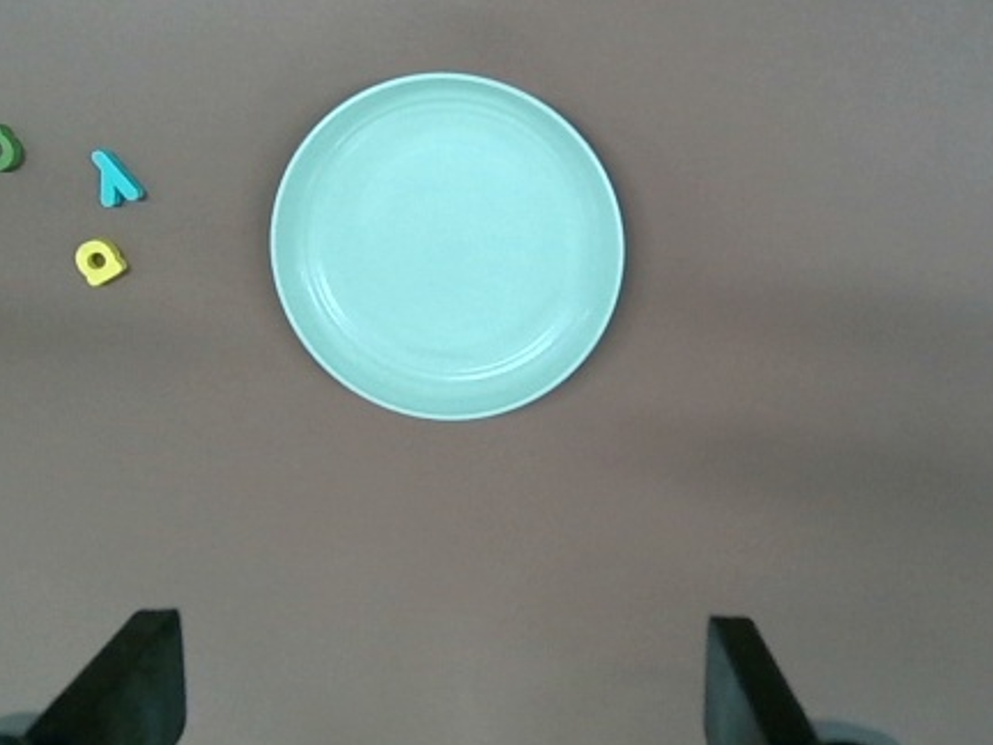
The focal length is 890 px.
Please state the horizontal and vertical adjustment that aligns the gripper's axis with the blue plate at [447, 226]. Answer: Left: 23 millimeters, up: 68 millimeters.
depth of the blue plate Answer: 518 millimeters.
